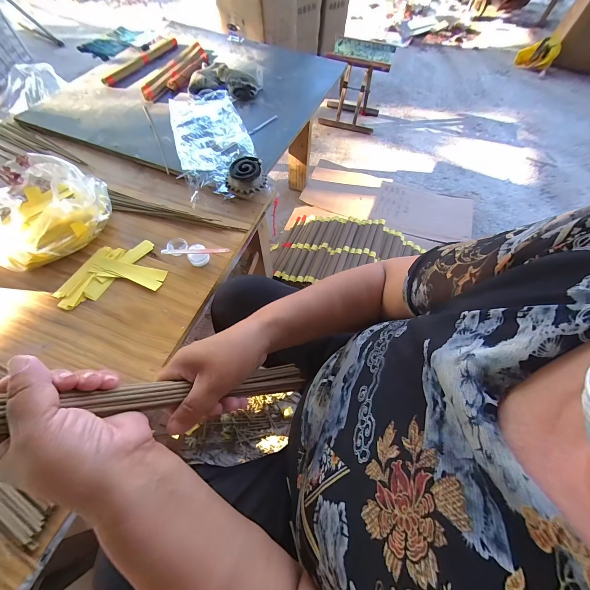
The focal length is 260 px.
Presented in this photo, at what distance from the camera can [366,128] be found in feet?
4.556

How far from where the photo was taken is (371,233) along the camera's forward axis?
3.027ft

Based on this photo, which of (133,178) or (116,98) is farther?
(116,98)

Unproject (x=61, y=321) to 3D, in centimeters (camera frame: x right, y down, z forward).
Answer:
(-38.8, 4.5, 43.5)

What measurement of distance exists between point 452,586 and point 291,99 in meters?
0.989

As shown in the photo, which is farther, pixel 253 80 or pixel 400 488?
pixel 253 80

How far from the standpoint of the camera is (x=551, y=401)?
5.23 inches

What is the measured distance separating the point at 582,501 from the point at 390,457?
8.6cm

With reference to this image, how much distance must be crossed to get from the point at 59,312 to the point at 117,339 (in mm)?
118

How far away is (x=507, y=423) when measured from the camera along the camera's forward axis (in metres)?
0.138

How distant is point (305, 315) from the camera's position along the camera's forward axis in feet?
0.899

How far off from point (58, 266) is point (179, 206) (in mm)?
246

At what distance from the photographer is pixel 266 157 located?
0.612m

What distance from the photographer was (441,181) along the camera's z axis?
49.17 inches

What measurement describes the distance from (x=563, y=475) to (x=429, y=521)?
6.4 cm

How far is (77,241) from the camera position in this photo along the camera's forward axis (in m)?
0.478

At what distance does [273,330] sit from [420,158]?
58.24 inches

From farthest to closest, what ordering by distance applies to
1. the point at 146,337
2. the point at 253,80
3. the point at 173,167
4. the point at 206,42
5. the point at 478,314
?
1. the point at 206,42
2. the point at 253,80
3. the point at 173,167
4. the point at 146,337
5. the point at 478,314

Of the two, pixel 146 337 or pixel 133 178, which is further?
pixel 133 178

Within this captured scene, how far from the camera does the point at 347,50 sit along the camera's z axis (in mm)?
1230

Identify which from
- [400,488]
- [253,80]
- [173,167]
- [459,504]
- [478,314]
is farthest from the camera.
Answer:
[253,80]

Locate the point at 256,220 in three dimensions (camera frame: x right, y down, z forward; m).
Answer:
(-0.083, -0.161, 0.566)

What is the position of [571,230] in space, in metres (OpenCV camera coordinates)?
(0.174, -0.040, 0.165)
